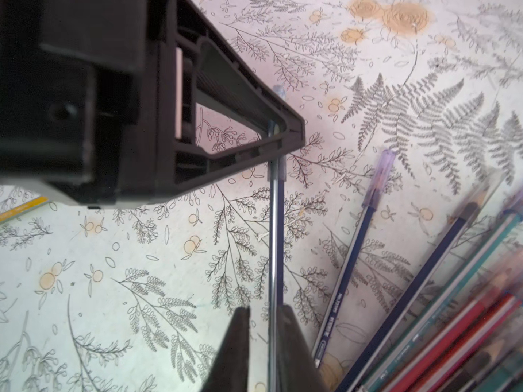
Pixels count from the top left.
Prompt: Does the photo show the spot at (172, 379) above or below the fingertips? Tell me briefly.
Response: In the photo, the spot at (172, 379) is below the fingertips.

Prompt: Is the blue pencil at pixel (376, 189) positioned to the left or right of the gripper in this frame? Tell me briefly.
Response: right

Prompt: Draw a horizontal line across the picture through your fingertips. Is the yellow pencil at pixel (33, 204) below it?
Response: No.

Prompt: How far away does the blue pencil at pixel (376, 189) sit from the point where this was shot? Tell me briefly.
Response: Maybe 17.7 cm.

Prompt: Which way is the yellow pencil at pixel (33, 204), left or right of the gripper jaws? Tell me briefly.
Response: That's left.

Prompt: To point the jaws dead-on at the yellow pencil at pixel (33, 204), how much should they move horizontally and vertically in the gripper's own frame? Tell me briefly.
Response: It's 19.9 cm left and 2.2 cm down.

